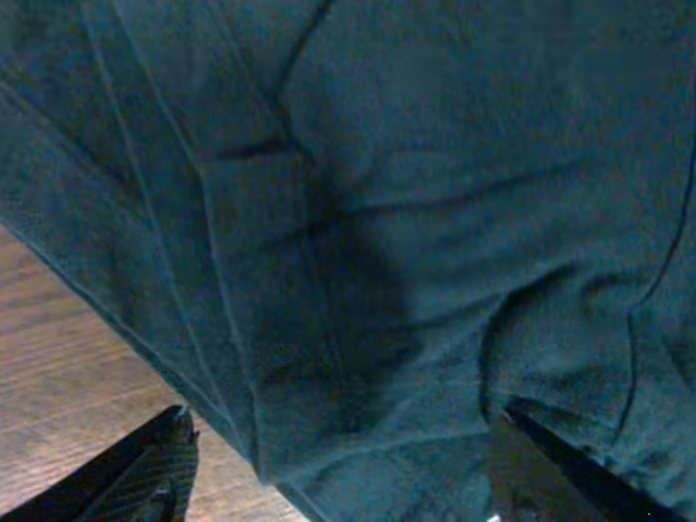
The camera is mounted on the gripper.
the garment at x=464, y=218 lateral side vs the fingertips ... Right.
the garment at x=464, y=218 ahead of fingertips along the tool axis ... 6 centimetres.
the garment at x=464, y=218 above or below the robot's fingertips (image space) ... Above.
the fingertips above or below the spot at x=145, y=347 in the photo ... Below.
